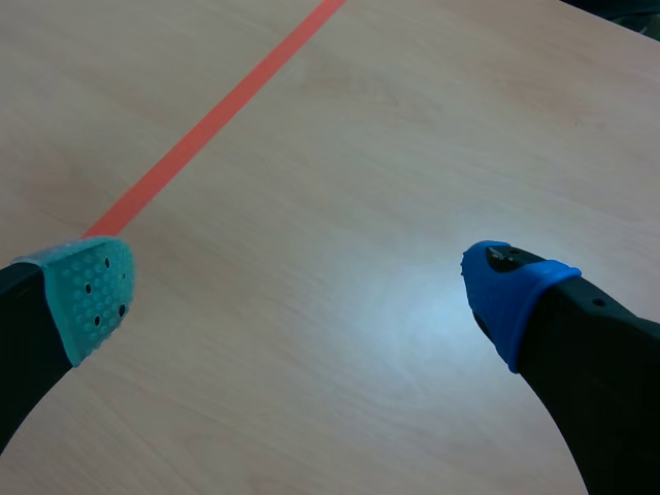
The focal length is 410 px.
Let me know the depth of the spot at [392, 188]. (Unit: centimeters)

Its depth is about 34.7 cm.

Need depth of the spot at [360, 386] from the camera. (Unit: centimeters)

Around 27.0 cm.

From the camera, how far is the spot at [349, 306] in centimeters?

It's 29.5 cm away.

For this image, determine the depth of the spot at [60, 95]. (Unit: centimeters)

35.1 cm.

At what distance from the camera does the spot at [271, 37] appear in centimeters?

41.5 cm or so.

